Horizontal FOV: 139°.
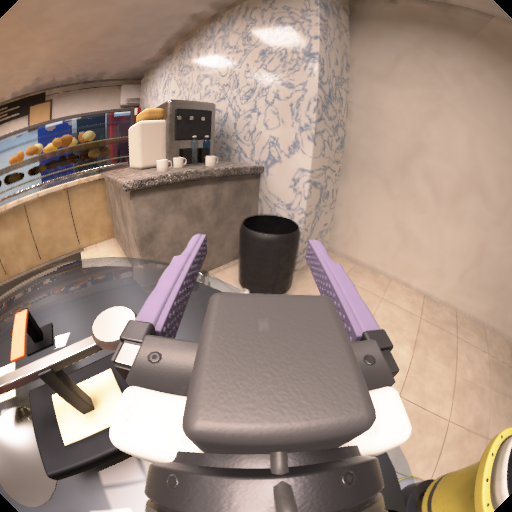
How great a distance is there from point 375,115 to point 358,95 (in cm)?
29.0

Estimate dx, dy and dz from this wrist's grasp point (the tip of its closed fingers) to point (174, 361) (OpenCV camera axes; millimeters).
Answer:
(-25, 39, -115)

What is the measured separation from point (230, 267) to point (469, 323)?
2.639 metres

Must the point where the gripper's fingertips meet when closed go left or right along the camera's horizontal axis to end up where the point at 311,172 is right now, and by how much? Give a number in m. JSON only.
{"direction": "right", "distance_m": 0.451}

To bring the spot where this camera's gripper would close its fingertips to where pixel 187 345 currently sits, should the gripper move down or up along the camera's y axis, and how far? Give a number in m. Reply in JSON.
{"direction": "down", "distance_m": 0.036}

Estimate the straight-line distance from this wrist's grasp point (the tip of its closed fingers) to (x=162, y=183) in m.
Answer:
1.346

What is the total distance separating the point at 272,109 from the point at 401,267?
203.0 cm

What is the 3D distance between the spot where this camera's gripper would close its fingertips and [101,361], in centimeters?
35.8

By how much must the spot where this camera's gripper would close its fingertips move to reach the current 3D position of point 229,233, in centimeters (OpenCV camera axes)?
(-25.1, -20.4, 179.6)

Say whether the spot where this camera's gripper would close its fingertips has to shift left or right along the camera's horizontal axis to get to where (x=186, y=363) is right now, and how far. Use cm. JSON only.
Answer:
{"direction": "left", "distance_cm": 2.1}

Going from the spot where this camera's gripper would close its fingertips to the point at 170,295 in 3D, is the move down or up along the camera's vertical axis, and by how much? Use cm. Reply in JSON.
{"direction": "down", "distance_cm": 2.7}

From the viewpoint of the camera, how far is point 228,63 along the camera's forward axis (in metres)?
1.654

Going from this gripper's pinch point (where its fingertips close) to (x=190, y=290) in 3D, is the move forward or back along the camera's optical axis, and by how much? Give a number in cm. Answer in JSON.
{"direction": "back", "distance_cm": 4.7}

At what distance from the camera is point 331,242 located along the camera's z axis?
2428 millimetres

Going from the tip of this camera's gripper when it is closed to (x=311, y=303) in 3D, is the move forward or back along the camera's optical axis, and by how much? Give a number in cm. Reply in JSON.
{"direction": "back", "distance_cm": 12.0}

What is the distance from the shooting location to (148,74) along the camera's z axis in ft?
9.883

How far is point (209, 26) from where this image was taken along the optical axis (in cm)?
155.0

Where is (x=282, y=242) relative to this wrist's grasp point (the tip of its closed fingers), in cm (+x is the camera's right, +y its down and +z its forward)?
(18.2, -8.5, 127.6)

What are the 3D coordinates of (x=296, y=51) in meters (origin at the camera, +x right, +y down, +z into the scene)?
(0.343, -1.729, 1.157)

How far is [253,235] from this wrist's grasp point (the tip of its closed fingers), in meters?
1.299
